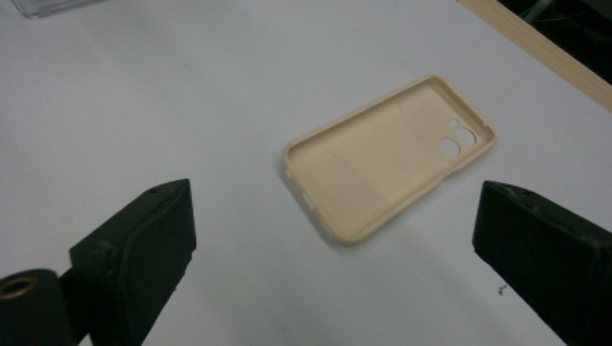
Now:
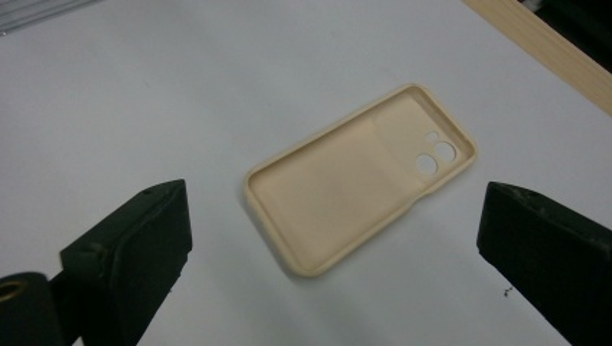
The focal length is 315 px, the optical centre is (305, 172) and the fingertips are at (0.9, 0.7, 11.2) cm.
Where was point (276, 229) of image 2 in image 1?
[315, 197]
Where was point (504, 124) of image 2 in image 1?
[517, 115]
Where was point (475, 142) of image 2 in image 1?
[494, 128]
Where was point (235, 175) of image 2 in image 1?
[274, 147]
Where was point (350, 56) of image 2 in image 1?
[373, 50]
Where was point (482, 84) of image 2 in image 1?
[495, 79]
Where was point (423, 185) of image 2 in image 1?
[448, 165]
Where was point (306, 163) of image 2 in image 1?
[341, 140]
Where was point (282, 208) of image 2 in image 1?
[320, 179]
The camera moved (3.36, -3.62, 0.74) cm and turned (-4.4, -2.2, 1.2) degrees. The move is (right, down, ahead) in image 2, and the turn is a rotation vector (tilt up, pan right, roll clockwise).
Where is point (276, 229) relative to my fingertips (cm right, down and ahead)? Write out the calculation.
Same point in image 1: (315, 197)
Lens distortion: small
With the camera's turn undone = (315, 197) rotated by (4.4, 2.2, -1.2) degrees = (327, 172)
Parallax in y = 172 − 229 = -57 px
Pixels from centre = 172 − 172 = 0 px
Depth = (focal length × move down − pixels from centre × move ahead) ÷ parallax = (315 × (-3.62) − 0 × 0.74) ÷ (-57) = (-1140.3 − 0) ÷ (-57) = -1140.3 ÷ (-57) = 20.0 cm
Right of the camera = (x − centre x) × depth ÷ focal length = (276 − 305) × 20.0 ÷ 315 = -1.8 cm
Down from the camera = (y − centre y) × depth ÷ focal length = (229 − 172) × 20.0 ÷ 315 = 3.6 cm
From the fingertips = (right, down, depth) − fingertips = (-1.8, 3.6, 20.0) − (0.9, 0.7, 11.2) = (-2.7, 2.9, 8.8) cm
Would closing now pinch that exact spot? no
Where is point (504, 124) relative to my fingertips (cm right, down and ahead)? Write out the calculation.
Same point in image 1: (517, 115)
Lens distortion: small
With the camera's turn undone = (517, 115) rotated by (4.4, 2.2, -1.2) degrees = (538, 83)
Parallax in y = 83 − 124 = -41 px
Pixels from centre = 83 − 172 = -89 px
Depth = (focal length × move down − pixels from centre × move ahead) ÷ parallax = (315 × (-3.62) − (-89) × 0.74) ÷ (-41) = (-1140.3 − (-65.86)) ÷ (-41) = -1074.44 ÷ (-41) = 26.2 cm
Right of the camera ≈ 16.8 cm
Down from the camera ≈ -4.0 cm
From the fingertips = (right, down, depth) − fingertips = (16.8, -4.0, 26.2) − (0.9, 0.7, 11.2) = (15.9, -4.7, 15.0) cm
Would closing now pinch that exact spot? no
